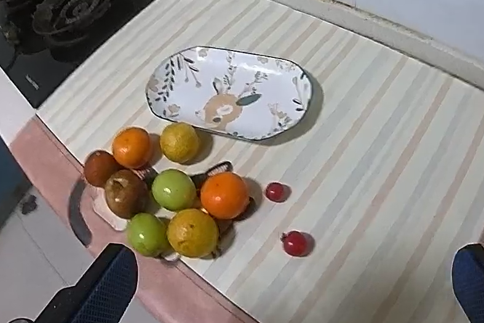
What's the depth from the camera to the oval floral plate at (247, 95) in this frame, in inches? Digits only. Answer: 23.7
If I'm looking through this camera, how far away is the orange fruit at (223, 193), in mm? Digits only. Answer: 473
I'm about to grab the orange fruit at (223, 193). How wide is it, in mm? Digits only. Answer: 63
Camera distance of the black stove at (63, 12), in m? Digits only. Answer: 0.781
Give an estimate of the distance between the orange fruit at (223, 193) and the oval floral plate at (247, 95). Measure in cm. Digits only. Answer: 18.9
